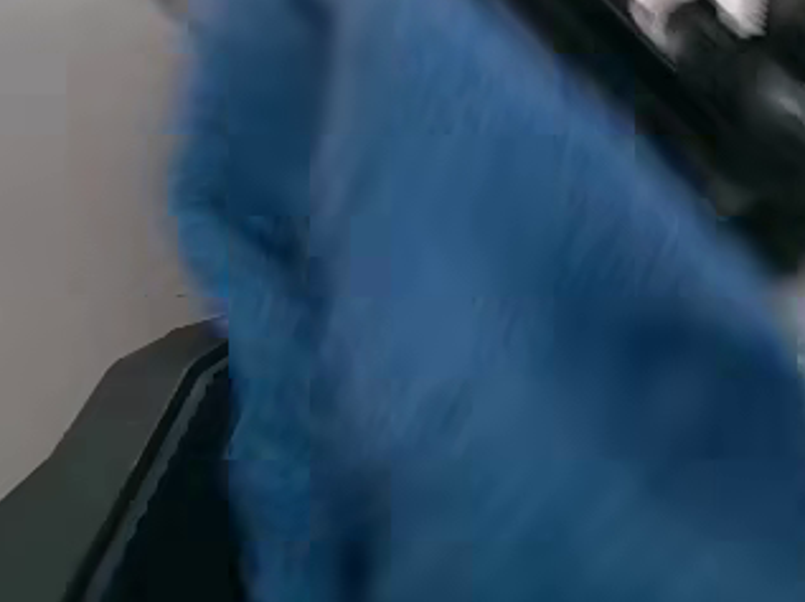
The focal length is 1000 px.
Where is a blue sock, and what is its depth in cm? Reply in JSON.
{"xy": [504, 488], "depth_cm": 7.2}
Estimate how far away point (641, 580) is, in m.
0.076
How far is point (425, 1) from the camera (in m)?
0.077
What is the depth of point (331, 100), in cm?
7.4
